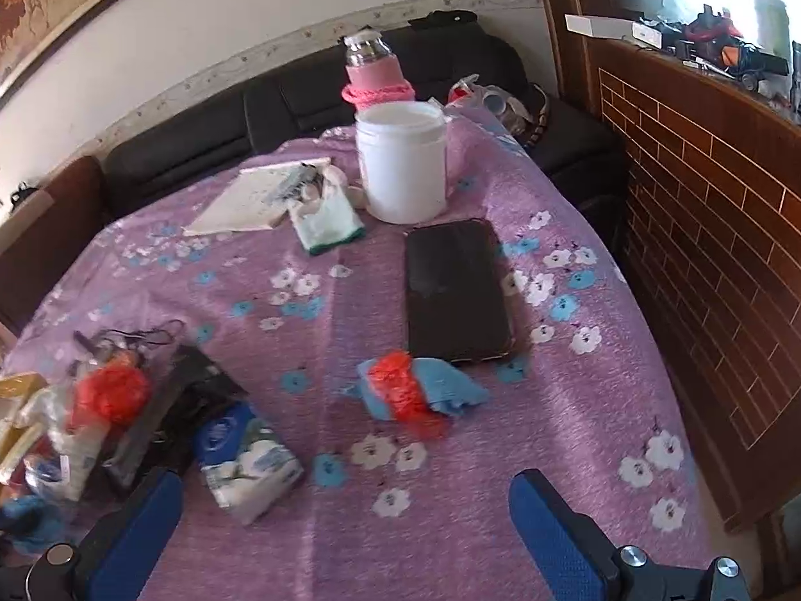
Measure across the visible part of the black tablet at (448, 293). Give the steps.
True size ≈ 7.5 cm
Endpoints: (405, 298), (502, 287)
Size in the image = √((502 - 405)² + (298 - 287)²) = 98 px
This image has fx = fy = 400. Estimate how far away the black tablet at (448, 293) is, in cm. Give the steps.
Distance from the camera = focal length · true size / size in the image = 400 · 7.5 / 98 = 30.6 cm
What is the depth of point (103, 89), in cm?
132.1
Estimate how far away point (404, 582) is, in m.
0.179
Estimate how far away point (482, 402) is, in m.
0.232
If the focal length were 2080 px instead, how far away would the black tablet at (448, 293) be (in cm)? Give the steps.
Distance from the camera = focal length · true size / size in the image = 2080 · 7.5 / 98 = 159.2 cm
